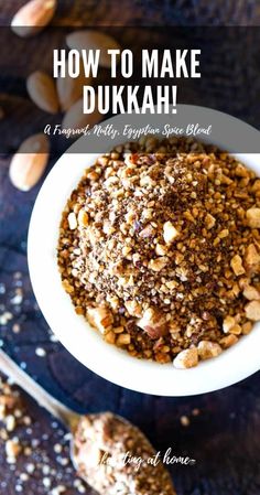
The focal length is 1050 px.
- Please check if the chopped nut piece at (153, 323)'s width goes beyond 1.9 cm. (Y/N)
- N
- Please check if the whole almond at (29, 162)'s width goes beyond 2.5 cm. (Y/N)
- N
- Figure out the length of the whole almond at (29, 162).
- 2.4 cm
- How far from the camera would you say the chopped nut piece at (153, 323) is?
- 35.8 cm
